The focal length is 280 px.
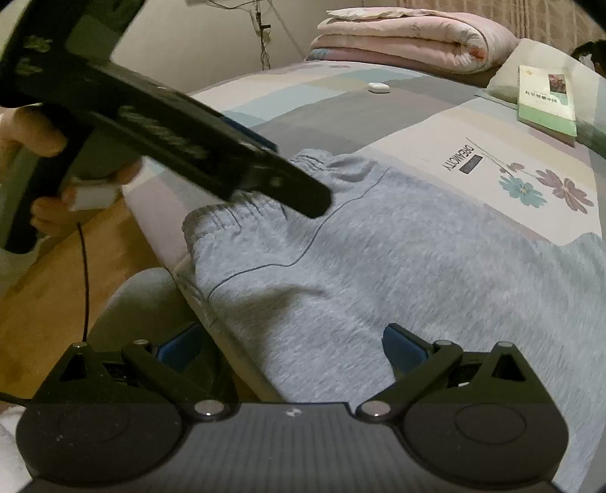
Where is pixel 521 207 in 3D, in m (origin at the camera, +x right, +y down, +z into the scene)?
(0.269, -0.063, 0.249)

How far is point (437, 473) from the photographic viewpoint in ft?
0.12

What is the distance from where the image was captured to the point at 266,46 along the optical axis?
4.902ft

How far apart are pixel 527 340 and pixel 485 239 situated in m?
0.09

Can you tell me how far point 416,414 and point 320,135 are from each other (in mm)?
421

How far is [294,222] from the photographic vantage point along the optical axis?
215 millimetres

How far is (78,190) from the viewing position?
114 millimetres

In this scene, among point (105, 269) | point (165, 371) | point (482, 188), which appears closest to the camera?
point (165, 371)

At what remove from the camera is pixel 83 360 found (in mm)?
66

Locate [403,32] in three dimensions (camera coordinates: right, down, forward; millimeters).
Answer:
(401, -848, 730)

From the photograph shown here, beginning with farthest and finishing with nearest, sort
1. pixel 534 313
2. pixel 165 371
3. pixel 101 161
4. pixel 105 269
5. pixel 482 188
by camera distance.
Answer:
pixel 105 269 → pixel 482 188 → pixel 534 313 → pixel 101 161 → pixel 165 371

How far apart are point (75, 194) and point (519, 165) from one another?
51.9 centimetres

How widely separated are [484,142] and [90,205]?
1.720 ft

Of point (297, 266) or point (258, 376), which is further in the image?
point (297, 266)

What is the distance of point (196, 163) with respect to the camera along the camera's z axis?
0.08 metres

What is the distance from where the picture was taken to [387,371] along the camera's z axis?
0.444 ft

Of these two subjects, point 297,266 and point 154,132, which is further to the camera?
point 297,266

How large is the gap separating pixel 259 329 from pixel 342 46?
1371mm

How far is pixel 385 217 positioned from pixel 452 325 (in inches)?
3.65

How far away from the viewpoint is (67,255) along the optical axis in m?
1.28

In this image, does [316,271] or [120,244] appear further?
[120,244]

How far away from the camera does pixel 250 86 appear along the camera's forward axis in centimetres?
78.5

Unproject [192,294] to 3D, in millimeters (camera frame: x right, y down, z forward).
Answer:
(-78, 26, 201)
